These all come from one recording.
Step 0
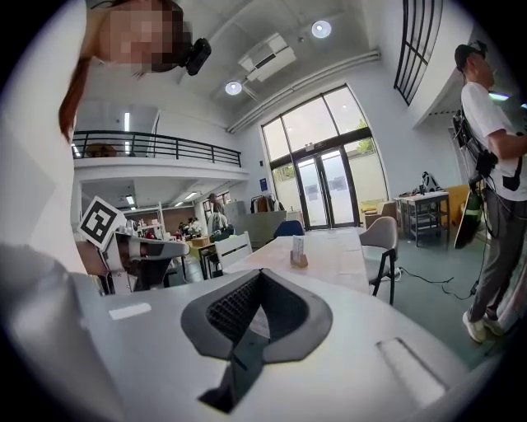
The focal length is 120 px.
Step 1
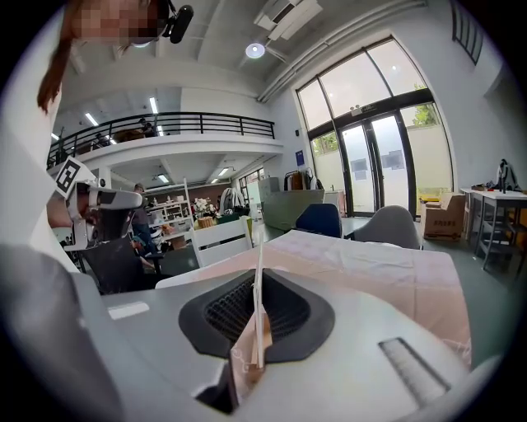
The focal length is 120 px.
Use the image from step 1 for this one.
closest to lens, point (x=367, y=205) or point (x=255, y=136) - point (x=367, y=205)
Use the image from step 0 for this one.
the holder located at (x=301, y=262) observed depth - 0.56 meters
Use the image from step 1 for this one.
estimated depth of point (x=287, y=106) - 3.53 meters
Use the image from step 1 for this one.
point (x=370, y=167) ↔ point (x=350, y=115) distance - 1.43 meters
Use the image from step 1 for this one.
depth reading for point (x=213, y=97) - 3.18 meters
